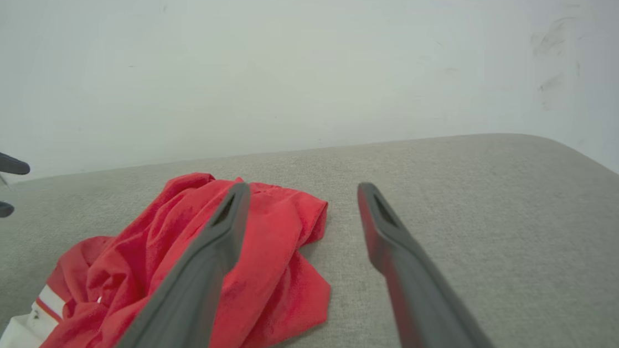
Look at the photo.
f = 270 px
| 3D distance between the spot at pixel (224,68) and the garment at (279,278) | 49 cm |
| 3D distance between the spot at pixel (228,224) and the spot at pixel (390,103) | 55 cm |
| 3D distance between the spot at pixel (227,48) and the spot at pixel (130,118) | 29 cm |
